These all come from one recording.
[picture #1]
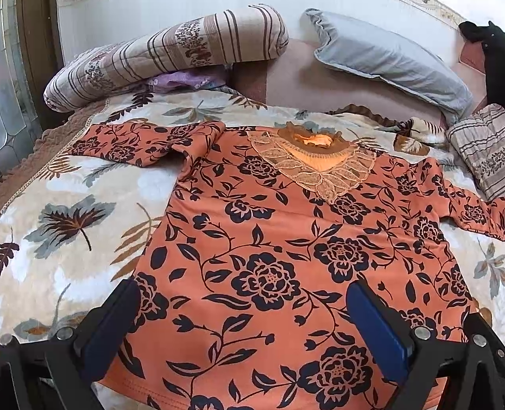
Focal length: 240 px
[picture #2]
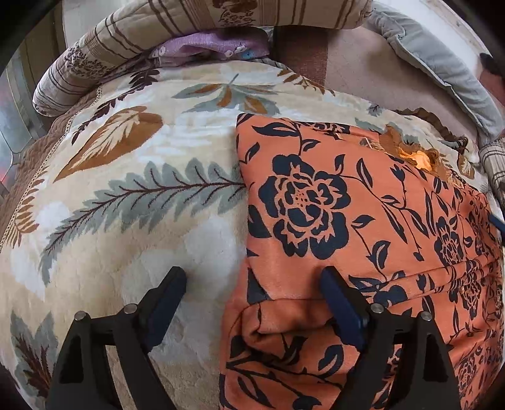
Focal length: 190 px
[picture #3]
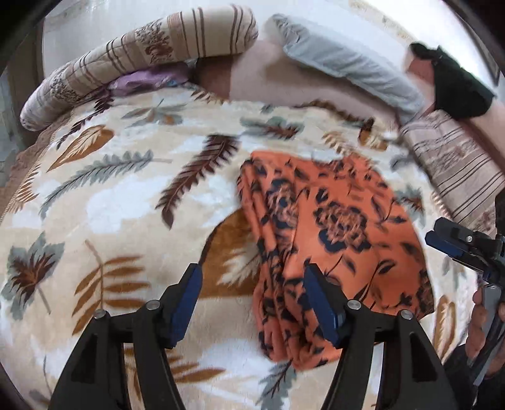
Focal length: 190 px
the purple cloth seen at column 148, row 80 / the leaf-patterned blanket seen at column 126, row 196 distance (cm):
34
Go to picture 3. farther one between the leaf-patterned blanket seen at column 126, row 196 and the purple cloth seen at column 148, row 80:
purple cloth
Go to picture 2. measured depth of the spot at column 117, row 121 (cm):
20
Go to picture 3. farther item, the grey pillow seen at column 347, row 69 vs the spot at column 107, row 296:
grey pillow seen at column 347, row 69
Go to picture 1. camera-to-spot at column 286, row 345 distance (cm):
21
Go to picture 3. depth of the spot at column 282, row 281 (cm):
14
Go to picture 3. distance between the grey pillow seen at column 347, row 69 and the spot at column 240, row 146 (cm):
41
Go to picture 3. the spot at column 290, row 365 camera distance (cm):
14
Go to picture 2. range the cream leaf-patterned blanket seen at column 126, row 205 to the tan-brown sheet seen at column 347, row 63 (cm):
45
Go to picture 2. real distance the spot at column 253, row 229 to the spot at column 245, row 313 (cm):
5
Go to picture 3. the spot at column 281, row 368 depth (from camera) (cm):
13
